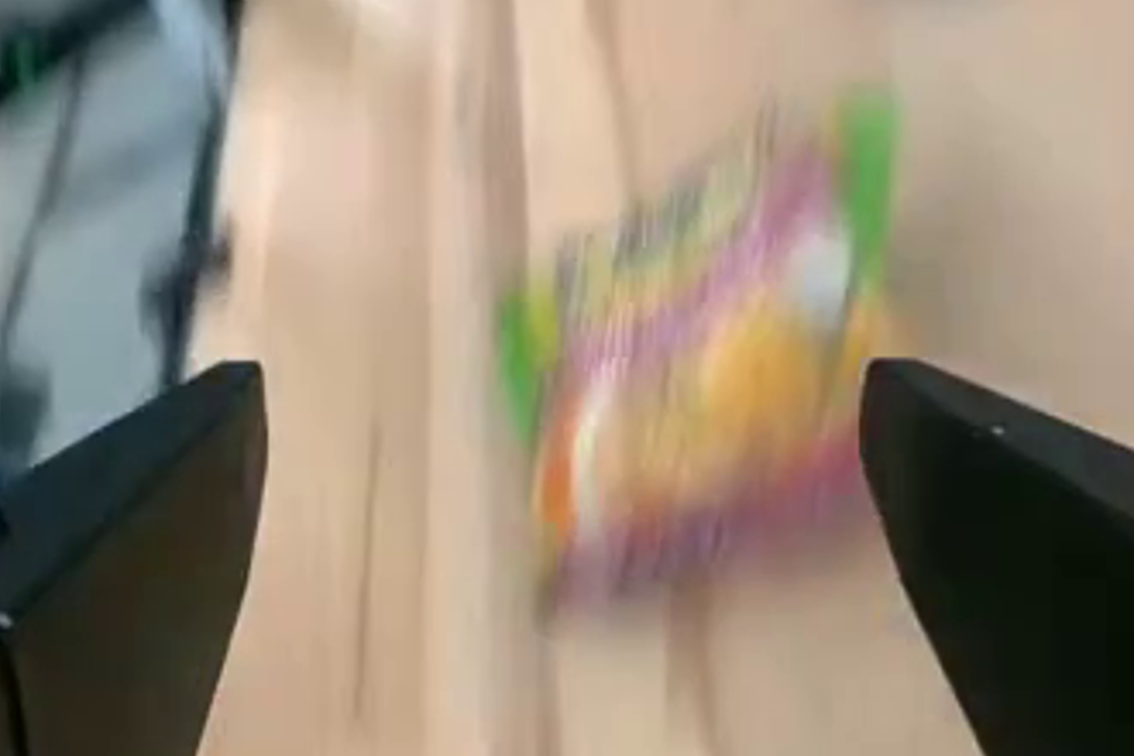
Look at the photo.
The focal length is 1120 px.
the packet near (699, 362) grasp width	3.9 in
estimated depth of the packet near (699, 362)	11.1 in
